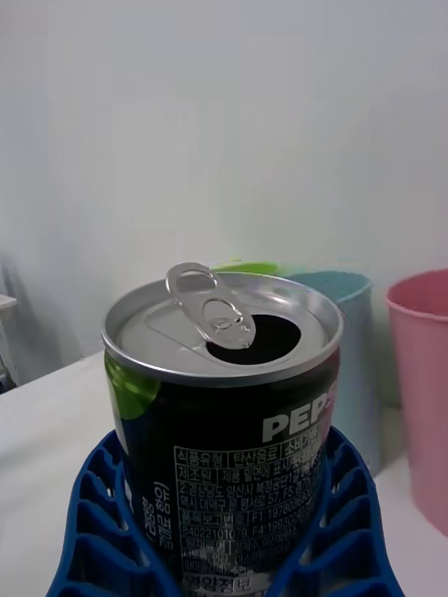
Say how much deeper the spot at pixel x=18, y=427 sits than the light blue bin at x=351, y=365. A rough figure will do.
Around 330 mm
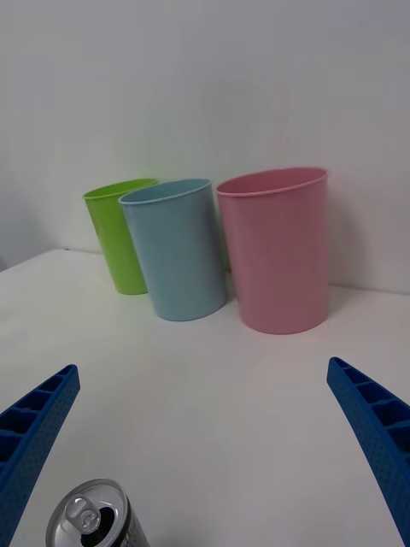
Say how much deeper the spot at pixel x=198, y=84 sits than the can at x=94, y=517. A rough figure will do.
Around 386 mm
